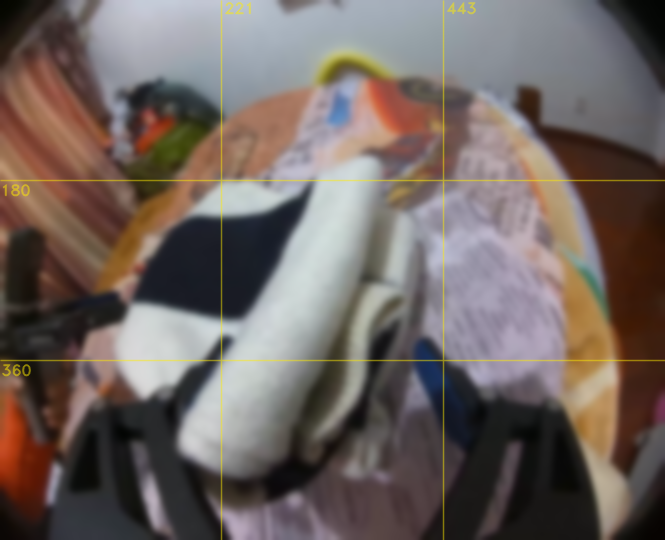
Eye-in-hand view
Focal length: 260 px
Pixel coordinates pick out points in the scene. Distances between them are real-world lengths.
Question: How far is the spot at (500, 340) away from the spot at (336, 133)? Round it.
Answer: 36cm

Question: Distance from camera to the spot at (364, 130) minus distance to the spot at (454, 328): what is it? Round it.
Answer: 25cm

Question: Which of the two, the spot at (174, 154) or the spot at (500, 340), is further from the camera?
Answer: The spot at (174, 154)

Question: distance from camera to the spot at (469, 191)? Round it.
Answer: 19cm

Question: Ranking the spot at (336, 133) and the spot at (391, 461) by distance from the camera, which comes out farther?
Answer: The spot at (336, 133)

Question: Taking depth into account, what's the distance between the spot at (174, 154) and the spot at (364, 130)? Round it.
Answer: 134cm

